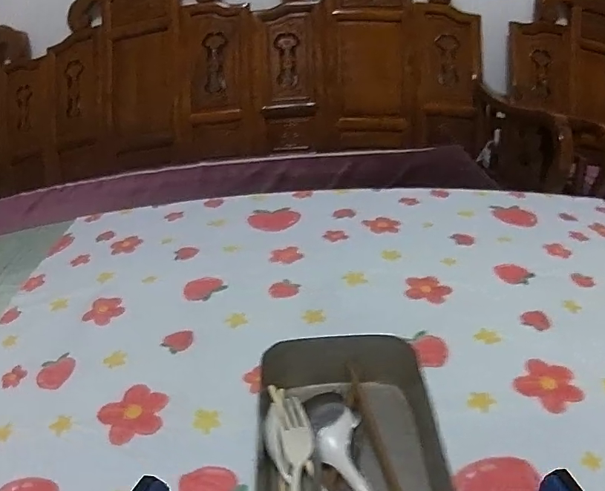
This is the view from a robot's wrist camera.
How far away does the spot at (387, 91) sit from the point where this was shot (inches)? 52.2 in
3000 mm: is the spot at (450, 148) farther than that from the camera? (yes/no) No
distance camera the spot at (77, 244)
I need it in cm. 68.8 cm
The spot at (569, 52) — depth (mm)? 1252 mm
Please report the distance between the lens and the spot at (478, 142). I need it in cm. 130.4 cm
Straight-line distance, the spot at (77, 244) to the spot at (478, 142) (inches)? 44.3 in
